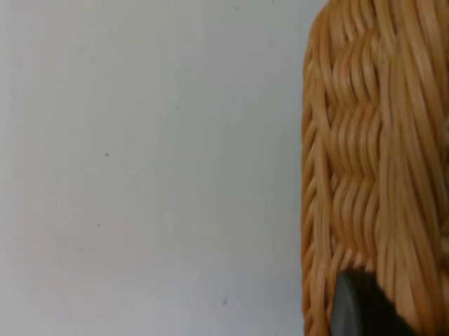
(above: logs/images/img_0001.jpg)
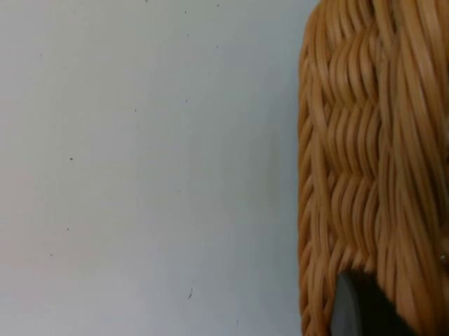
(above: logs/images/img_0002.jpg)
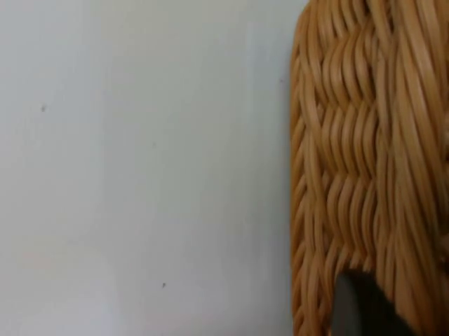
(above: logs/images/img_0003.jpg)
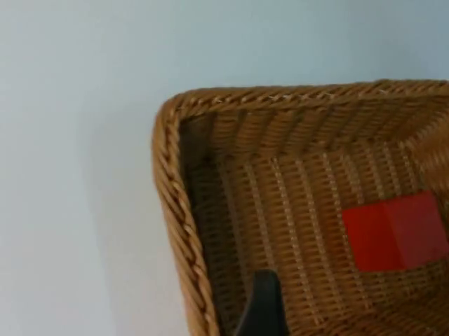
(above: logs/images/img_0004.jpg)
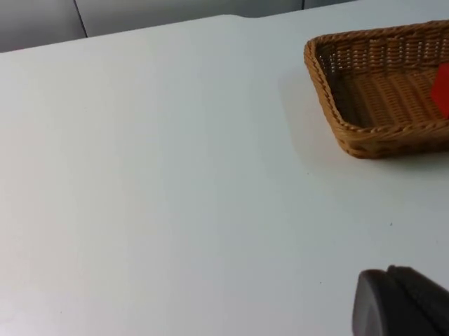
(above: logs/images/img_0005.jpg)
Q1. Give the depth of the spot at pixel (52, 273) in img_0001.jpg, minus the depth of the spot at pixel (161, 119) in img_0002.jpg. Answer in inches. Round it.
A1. -2 inches.

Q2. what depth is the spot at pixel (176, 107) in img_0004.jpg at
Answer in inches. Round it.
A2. 10 inches.

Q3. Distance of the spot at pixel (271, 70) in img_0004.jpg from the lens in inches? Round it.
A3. 14 inches.

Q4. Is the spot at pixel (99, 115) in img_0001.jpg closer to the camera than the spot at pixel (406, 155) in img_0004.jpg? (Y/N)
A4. Y.

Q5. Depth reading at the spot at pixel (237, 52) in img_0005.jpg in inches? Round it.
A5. 27 inches.

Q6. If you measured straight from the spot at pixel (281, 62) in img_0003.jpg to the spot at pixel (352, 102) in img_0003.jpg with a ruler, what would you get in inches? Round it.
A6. 2 inches.

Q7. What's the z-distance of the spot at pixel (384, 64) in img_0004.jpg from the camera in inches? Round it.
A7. 16 inches.

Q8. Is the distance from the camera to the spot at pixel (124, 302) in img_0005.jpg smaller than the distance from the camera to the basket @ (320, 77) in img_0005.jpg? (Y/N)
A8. Y.

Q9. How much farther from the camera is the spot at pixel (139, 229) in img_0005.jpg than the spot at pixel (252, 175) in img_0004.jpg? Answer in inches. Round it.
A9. 6 inches.

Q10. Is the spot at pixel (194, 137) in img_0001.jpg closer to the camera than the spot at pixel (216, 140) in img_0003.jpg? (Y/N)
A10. N.

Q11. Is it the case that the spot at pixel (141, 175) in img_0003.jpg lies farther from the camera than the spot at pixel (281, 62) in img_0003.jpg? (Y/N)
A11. N.

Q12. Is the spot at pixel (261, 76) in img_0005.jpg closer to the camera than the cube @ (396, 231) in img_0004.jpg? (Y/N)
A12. N.

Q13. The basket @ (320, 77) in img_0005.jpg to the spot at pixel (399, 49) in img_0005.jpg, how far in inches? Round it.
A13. 6 inches.

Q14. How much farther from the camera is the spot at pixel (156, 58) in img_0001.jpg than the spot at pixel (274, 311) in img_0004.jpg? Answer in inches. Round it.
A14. 5 inches.

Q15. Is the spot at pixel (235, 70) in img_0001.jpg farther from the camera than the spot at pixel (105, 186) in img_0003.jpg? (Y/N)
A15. Y.

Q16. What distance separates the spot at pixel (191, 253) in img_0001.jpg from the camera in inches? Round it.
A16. 9 inches.

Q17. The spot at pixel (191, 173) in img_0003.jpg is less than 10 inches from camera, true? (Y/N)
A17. Y.

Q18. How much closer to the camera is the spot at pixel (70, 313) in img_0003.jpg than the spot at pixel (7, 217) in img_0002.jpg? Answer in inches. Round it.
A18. 2 inches.

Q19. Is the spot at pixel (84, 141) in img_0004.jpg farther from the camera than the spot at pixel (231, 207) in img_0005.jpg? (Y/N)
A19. N.

